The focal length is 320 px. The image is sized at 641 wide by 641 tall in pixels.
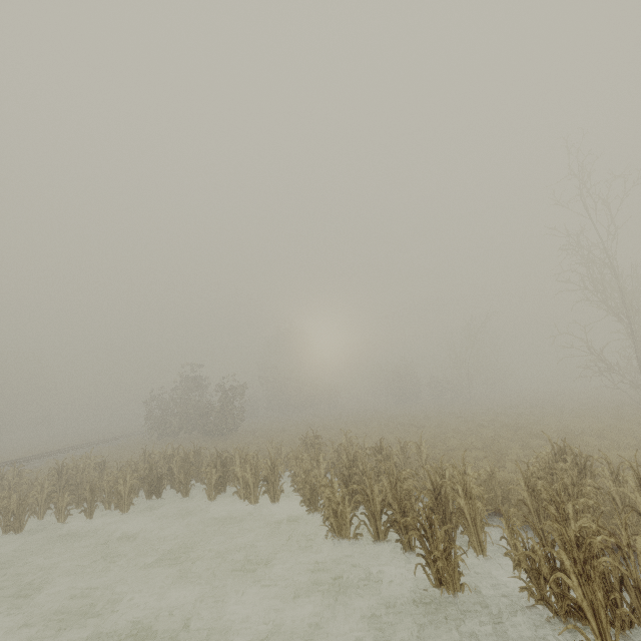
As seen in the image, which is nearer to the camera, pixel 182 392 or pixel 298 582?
pixel 298 582

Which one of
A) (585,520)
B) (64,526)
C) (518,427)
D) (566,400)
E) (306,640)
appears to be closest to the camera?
(585,520)

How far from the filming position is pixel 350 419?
1302 inches

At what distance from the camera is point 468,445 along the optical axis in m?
14.3

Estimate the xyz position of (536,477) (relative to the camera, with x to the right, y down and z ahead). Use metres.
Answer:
(4.90, 3.56, 7.27)

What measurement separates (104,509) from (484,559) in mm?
14023

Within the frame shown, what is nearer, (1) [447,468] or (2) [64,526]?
(1) [447,468]

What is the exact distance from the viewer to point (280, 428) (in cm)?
3195

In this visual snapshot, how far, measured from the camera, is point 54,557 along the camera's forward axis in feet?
31.0

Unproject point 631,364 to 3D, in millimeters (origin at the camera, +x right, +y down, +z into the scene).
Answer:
(22499, 3152, 23188)

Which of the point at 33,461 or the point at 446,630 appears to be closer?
the point at 446,630

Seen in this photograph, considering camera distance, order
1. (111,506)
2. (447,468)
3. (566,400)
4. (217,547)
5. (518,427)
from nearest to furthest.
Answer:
(447,468) → (217,547) → (111,506) → (518,427) → (566,400)

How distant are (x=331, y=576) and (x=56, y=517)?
420 inches

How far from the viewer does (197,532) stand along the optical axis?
33.8 ft

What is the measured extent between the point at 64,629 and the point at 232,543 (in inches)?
154

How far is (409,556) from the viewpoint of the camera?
23.4 feet

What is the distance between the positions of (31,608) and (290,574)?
5.83 meters

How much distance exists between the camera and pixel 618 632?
4086mm

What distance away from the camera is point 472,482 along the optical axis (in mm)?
8047

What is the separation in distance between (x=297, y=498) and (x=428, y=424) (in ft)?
49.3
